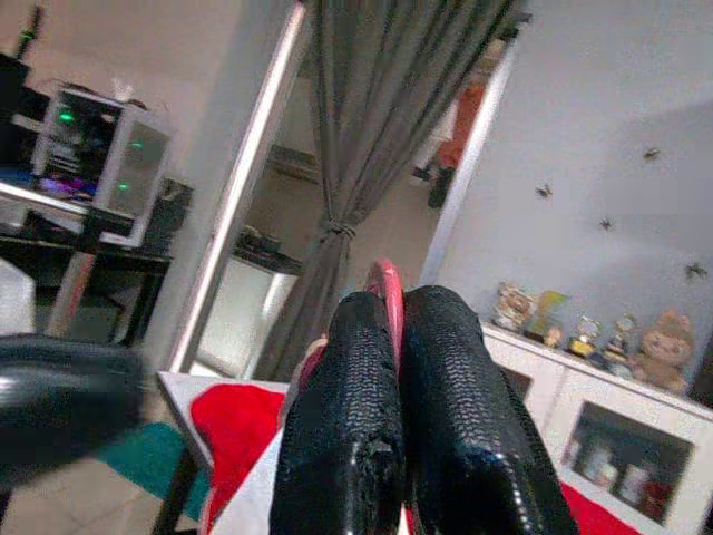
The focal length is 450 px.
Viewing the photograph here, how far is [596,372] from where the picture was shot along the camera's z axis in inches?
42.92

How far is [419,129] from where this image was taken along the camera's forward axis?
155.0 centimetres

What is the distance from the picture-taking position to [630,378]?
110.0 centimetres

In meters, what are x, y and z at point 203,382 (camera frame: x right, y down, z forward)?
(-0.239, 0.187, 0.697)

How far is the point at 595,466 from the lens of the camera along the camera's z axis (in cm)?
110.5

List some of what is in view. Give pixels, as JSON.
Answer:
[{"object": "red hook", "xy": [387, 292]}]

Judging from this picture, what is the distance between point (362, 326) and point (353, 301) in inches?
0.40

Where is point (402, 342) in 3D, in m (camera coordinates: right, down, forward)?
(0.008, 0.014, 0.076)

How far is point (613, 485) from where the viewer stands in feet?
3.57

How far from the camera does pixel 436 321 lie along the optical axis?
0.07m

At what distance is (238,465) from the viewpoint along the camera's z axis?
48.3 centimetres

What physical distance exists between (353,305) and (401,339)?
0.01 meters

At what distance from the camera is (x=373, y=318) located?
0.07 m

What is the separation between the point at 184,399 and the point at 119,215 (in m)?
0.27

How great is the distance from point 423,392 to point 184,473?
76.3 cm
